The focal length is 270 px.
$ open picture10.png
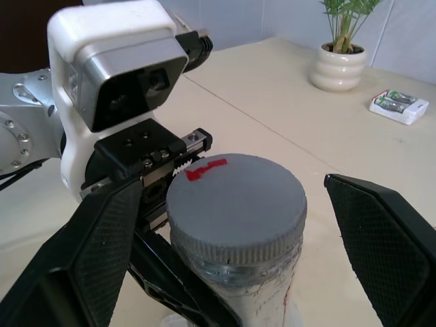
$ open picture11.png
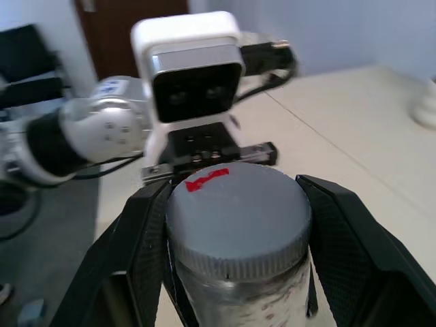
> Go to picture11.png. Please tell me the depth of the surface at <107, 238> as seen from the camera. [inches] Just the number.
2.6
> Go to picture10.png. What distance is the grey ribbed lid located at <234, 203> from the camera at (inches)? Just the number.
3.5
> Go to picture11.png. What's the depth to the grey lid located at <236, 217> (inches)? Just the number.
3.2
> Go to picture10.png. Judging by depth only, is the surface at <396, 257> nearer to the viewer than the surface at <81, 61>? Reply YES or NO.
YES.
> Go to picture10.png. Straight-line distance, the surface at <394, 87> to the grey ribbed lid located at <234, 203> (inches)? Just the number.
24.2
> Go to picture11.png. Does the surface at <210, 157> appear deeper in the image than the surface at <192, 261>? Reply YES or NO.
YES.
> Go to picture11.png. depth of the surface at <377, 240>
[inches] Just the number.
2.4
